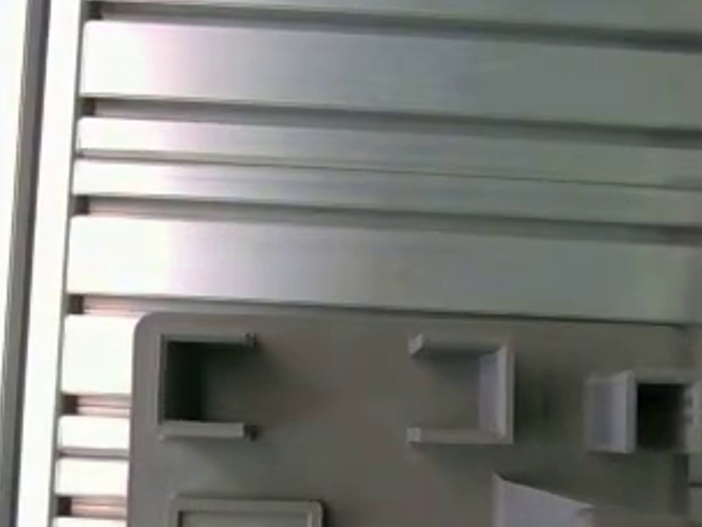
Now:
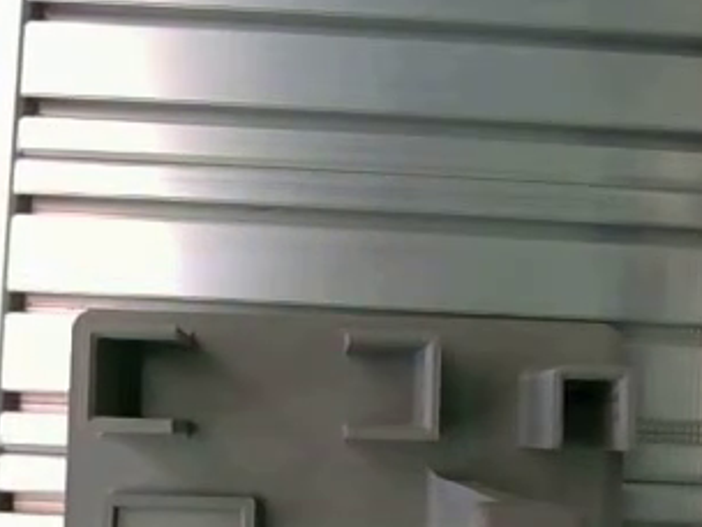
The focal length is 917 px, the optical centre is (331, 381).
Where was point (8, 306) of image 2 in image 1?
[67, 308]
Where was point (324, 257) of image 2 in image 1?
[387, 259]
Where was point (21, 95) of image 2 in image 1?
[81, 96]
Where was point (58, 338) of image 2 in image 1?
[119, 341]
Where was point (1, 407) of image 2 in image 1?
[60, 411]
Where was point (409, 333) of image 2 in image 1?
[482, 337]
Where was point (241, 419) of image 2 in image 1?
[304, 423]
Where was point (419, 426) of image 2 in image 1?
[490, 430]
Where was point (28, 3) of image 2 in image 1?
[87, 2]
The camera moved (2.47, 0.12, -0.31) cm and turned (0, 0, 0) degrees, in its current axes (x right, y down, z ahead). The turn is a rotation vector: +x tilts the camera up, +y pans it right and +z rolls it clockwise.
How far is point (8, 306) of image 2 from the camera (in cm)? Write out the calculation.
Same point in image 1: (67, 308)
Lens distortion: small
Corrected for the turn = (67, 308) rotated by (0, 0, 0) degrees = (67, 308)
Disparity in x = 67 - 8 = 59 px
Pixels from centre = 67 - 331 = -264 px
Depth = (focal length * move right - pixels from centre * move ahead) / disparity = (917 * 2.47 - (-264) * (-0.31)) / 59 = (2264.99 - 81.84) / 59 = 2183.15 / 59 = 37.0 cm
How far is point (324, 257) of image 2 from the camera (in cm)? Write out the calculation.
Same point in image 1: (387, 259)
Lens distortion: small
Corrected for the turn = (387, 259) rotated by (0, 0, 0) degrees = (387, 259)
Disparity in x = 387 - 324 = 63 px
Pixels from centre = 387 - 331 = 56 px
Depth = (focal length * move right - pixels from centre * move ahead) / disparity = (917 * 2.47 - 56 * (-0.31)) / 63 = (2264.99 - (-17.36)) / 63 = 2282.35 / 63 = 36.2 cm
